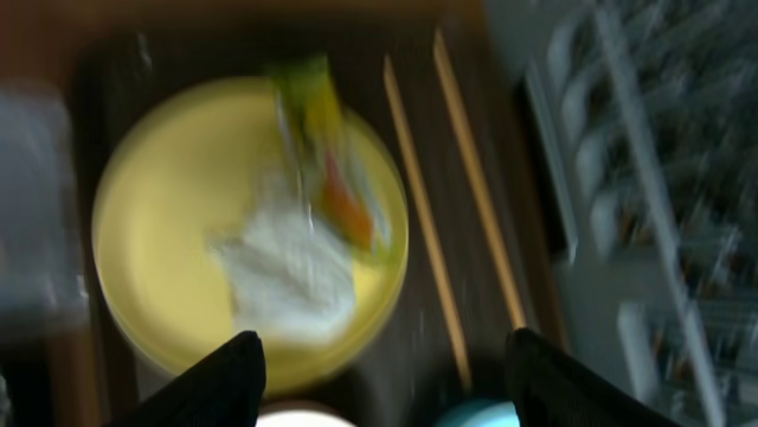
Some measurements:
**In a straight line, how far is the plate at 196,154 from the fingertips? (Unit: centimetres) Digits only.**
20.5

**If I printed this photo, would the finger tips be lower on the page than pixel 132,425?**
no

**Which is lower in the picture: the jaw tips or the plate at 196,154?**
the jaw tips

